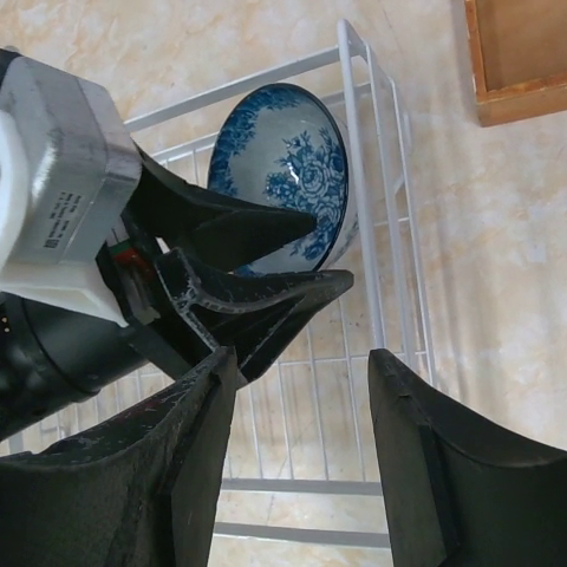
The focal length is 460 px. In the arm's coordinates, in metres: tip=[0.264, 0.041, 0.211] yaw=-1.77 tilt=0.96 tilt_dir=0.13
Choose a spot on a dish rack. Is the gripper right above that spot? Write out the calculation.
Dish rack: pixel (333, 359)
Going straight down, the gripper lands at: (422, 320)
Offset right in the picture ≈ -0.069 m
Offset up in the picture ≈ -0.033 m
Picture right, in the arm's axes = (cos(yaw), sin(yaw)) = (cos(-1.77), sin(-1.77)) = (-0.198, -0.980)
Picture up, in the arm's axes = (-sin(yaw), cos(yaw)) = (0.980, -0.198)
Move = offset right · picture right + offset up · picture up = -0.069 · (-0.198, -0.980) + (-0.033) · (0.980, -0.198) = (-0.019, 0.074) m
Target = tip + move = (0.264, 0.041) + (-0.019, 0.074) = (0.245, 0.115) m
Distance to move = √((-0.019)² + 0.074²) = 0.076 m
Lined up (within 0.02 m)? 0.076 ≥ 0.02, so no
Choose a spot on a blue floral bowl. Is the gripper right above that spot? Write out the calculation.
Blue floral bowl: pixel (279, 156)
Going straight down, the gripper lands at: (422, 320)
Offset right in the picture ≈ -0.080 m
Offset up in the picture ≈ 0.107 m
Picture right, in the arm's axes = (cos(yaw), sin(yaw)) = (cos(-1.77), sin(-1.77)) = (-0.198, -0.980)
Picture up, in the arm's axes = (-sin(yaw), cos(yaw)) = (0.980, -0.198)
Move = offset right · picture right + offset up · picture up = -0.080 · (-0.198, -0.980) + 0.107 · (0.980, -0.198) = (0.121, 0.057) m
Target = tip + move = (0.264, 0.041) + (0.121, 0.057) = (0.385, 0.098) m
Distance to move = √(0.121² + 0.057²) = 0.134 m
Lined up (within 0.02 m)? 0.134 ≥ 0.02, so no
